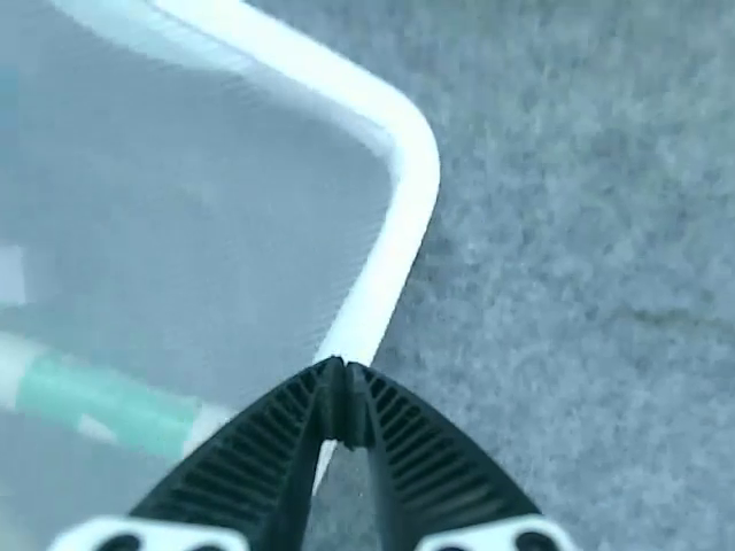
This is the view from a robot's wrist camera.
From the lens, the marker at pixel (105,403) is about 16 centimetres away.
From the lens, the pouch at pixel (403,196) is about 14 centimetres away.
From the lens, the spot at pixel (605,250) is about 15 centimetres away.
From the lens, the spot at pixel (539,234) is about 15 centimetres away.
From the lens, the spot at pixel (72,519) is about 16 centimetres away.
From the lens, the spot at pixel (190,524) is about 8 centimetres away.
